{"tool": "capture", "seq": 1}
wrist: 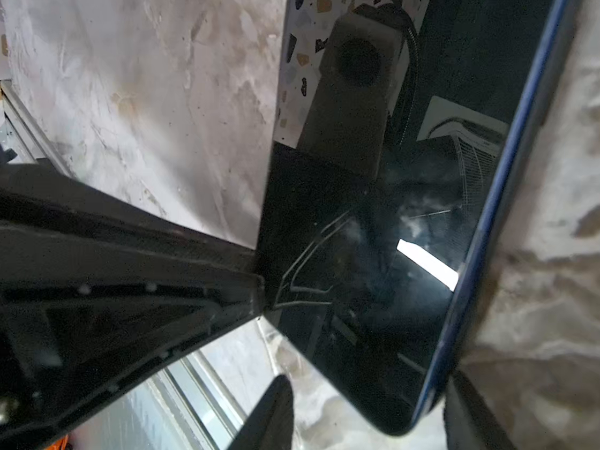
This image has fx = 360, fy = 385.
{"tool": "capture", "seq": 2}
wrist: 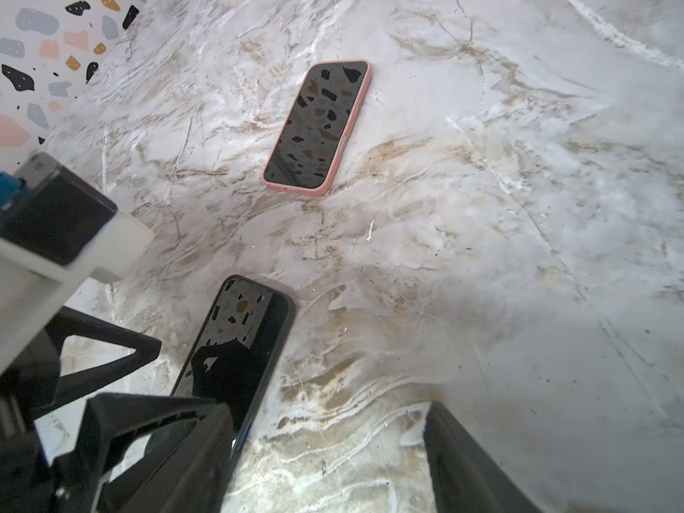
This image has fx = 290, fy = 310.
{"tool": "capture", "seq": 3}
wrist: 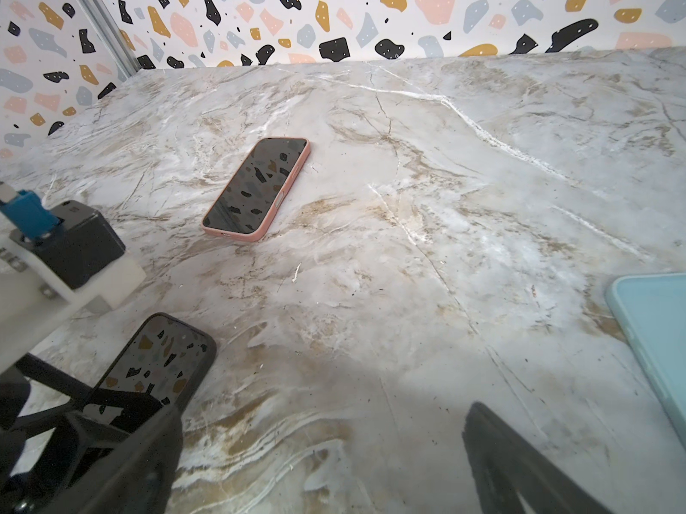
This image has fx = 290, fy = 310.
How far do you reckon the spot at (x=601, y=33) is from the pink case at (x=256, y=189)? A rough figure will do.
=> 19 inches
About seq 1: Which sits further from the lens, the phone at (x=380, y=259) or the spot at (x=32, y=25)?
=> the spot at (x=32, y=25)
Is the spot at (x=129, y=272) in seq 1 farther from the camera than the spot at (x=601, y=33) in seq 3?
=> no
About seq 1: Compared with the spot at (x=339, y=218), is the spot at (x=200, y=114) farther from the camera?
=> yes
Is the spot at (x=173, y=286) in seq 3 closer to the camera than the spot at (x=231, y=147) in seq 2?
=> yes
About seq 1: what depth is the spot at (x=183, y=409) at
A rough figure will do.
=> 10 inches
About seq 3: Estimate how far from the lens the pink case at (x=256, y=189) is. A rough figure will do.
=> 12 inches
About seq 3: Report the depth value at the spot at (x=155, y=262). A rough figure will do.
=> 11 inches
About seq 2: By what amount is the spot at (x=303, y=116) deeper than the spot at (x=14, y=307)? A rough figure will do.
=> 8 inches
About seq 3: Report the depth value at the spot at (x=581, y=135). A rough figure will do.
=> 12 inches
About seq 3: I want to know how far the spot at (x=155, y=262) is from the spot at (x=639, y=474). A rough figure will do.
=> 15 inches
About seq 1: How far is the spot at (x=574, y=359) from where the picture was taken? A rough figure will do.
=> 3 inches
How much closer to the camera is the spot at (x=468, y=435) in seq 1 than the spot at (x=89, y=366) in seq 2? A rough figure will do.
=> 8 inches
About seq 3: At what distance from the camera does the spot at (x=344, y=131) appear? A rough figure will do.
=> 14 inches
